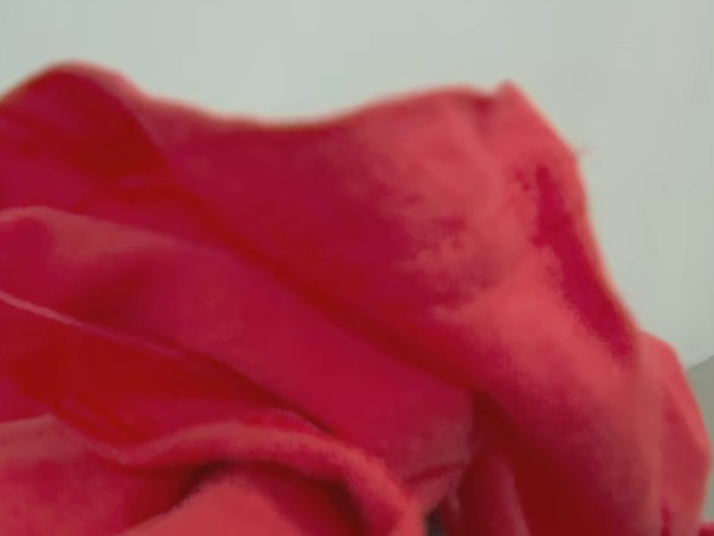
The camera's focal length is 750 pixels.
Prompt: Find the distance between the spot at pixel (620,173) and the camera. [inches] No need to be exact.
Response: 46 in.

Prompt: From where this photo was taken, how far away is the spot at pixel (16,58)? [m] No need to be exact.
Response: 0.51 m.

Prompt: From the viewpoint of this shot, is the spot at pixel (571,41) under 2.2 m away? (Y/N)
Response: Y.

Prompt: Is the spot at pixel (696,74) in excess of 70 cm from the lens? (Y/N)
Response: Y.

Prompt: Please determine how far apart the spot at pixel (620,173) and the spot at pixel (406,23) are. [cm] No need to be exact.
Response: 52 cm.

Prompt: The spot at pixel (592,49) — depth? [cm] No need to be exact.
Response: 104 cm.

